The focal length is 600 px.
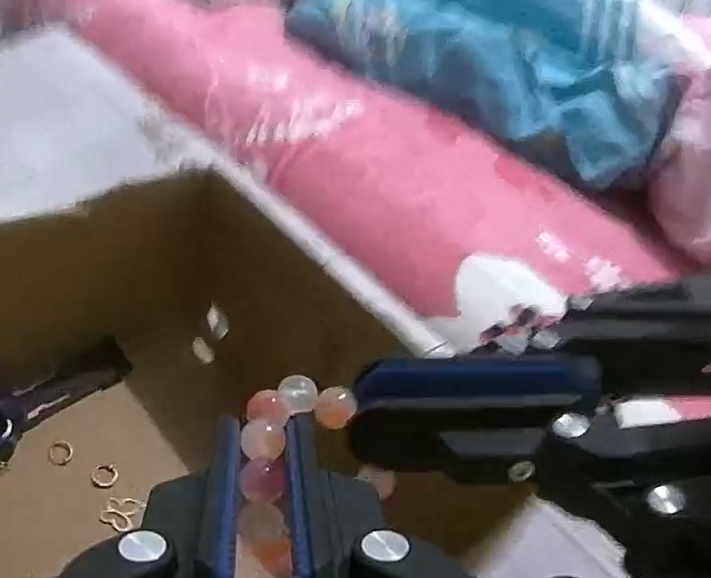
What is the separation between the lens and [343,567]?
3.07 inches

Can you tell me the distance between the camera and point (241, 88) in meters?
0.54

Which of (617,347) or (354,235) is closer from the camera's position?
(617,347)

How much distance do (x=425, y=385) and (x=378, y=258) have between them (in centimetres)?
31.8

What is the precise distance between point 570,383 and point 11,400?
0.26 meters

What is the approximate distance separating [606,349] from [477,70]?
1.878 feet

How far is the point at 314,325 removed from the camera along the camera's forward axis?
27.8 centimetres

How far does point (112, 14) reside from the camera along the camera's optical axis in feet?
1.98

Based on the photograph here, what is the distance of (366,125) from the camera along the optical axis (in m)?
0.58

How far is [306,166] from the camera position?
49.1cm

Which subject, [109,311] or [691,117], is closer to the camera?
[109,311]

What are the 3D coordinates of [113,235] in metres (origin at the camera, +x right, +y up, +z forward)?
(-0.117, 0.026, 0.271)

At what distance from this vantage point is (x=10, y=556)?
8.51 inches

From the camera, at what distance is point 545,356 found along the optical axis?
14.2 centimetres

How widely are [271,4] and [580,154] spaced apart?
0.49 metres

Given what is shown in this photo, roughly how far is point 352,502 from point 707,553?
0.219 feet

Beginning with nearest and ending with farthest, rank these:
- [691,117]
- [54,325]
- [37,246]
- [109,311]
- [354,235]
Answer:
[37,246], [54,325], [109,311], [354,235], [691,117]

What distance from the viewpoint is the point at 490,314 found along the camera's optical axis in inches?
16.68

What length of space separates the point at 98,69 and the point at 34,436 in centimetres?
41.0

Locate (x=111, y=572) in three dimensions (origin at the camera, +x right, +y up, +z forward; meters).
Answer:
(-0.031, -0.037, 0.066)

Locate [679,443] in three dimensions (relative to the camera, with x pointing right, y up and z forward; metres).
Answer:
(0.065, -0.030, 0.103)

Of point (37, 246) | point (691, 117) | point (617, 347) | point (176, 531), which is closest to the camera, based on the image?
point (176, 531)

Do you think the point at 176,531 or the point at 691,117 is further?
the point at 691,117
